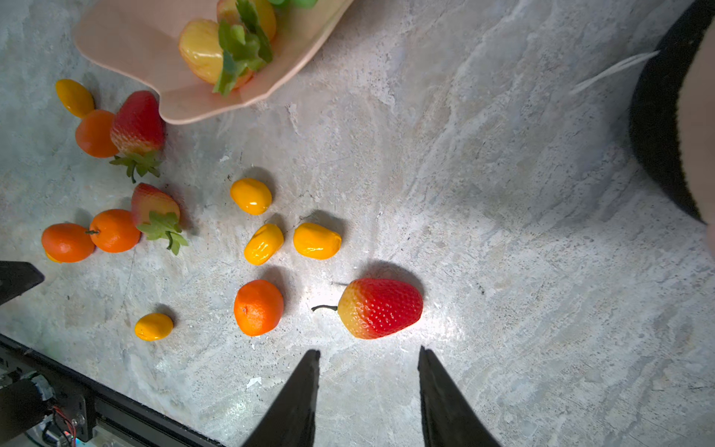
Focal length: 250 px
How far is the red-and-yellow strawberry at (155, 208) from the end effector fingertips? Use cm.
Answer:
roughly 24.2 cm
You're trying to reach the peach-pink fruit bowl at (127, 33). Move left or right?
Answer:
Easy: left.
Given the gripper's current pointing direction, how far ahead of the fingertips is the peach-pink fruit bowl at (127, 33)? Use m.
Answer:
I'd say 0.162 m.
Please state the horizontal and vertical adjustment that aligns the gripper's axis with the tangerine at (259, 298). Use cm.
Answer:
It's 8.7 cm left and 5.7 cm down.
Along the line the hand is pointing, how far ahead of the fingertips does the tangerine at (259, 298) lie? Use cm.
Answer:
About 9.4 cm along the axis.
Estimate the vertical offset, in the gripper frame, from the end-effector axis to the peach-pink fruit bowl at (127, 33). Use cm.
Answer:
It's 12.1 cm up in the gripper's frame.
